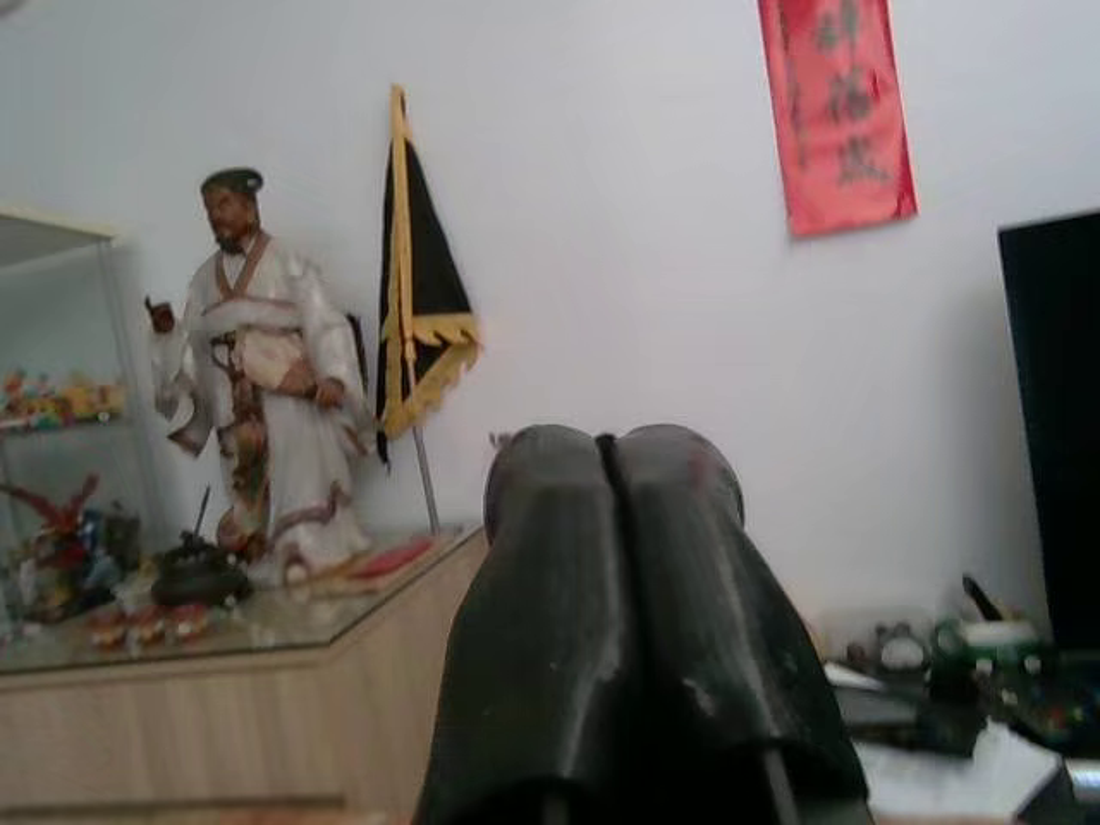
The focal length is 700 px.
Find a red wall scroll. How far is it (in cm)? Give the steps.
Pixel: (837, 107)
Endpoints: (774, 120), (900, 103)
Size in the image = sqrt((900 - 774)^2 + (120 - 103)^2) = 127 px
Real size: about 19.1 cm
Distance = focal length * real size / size in the image = 700 * 19.1 / 127 = 105.3 cm
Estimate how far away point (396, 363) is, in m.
1.295
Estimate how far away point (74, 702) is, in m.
0.804
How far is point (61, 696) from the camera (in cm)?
80.6
